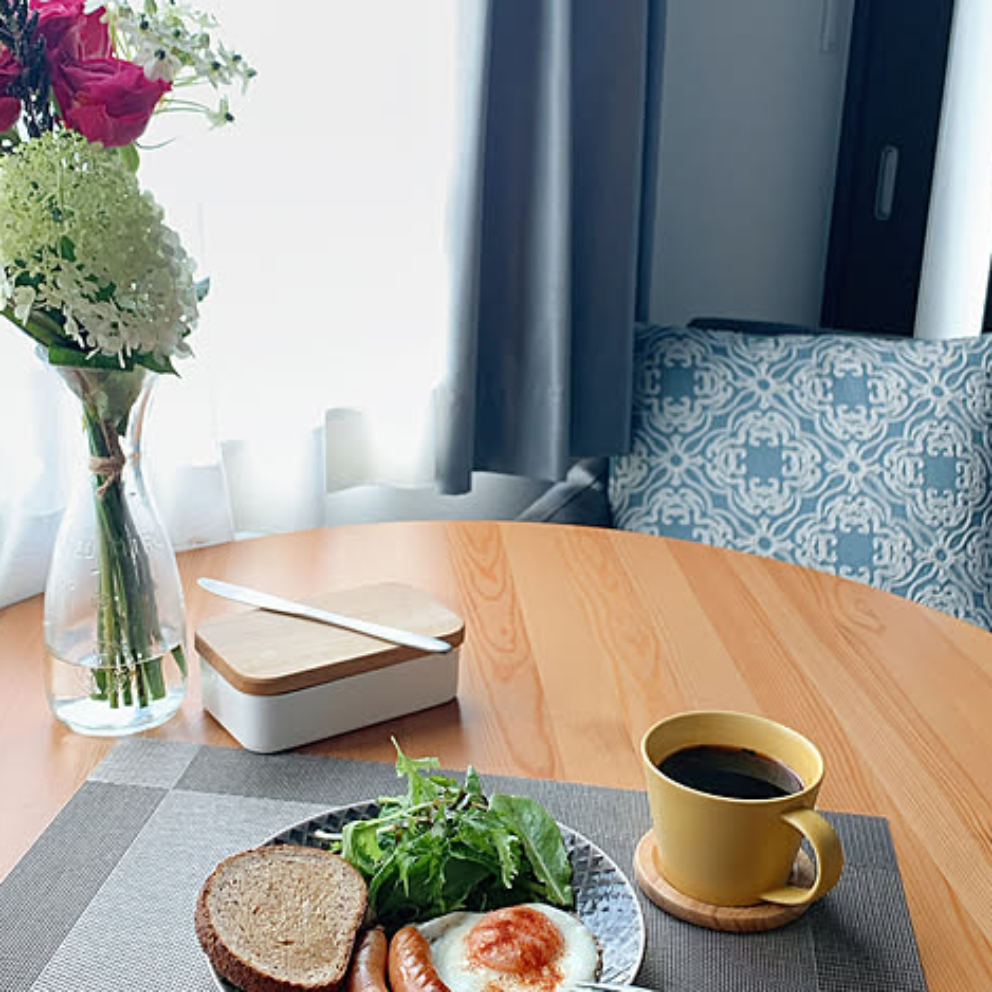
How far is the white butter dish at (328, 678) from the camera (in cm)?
101.5
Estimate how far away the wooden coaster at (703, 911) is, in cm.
79.3
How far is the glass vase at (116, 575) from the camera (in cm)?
99.3
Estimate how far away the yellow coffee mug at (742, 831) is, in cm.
79.6
